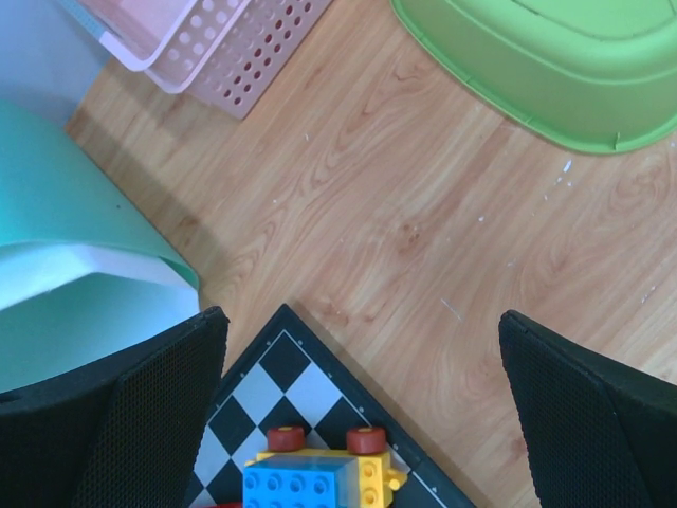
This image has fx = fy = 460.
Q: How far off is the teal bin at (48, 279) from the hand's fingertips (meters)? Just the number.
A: 0.226
